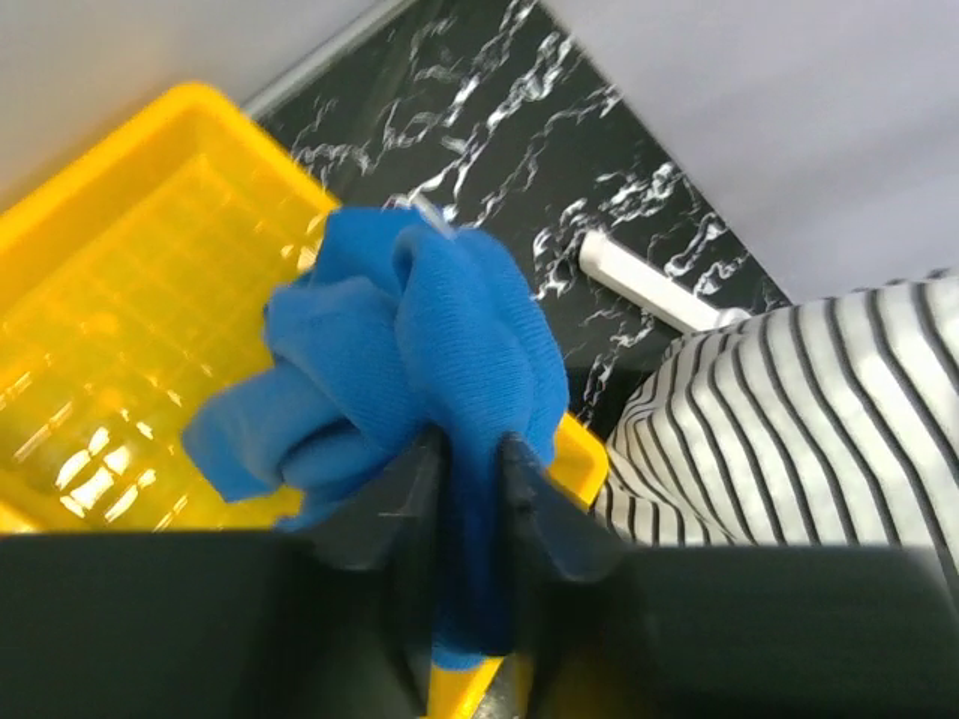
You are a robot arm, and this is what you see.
* **left or right from the jaws to the yellow tray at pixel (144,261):** Left
* **the blue cloth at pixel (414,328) L/R of the fingertips:** Left
* **required lateral move for the striped garment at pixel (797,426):** Right
* **fingertip plane to the blue cloth:** 0.9 inches
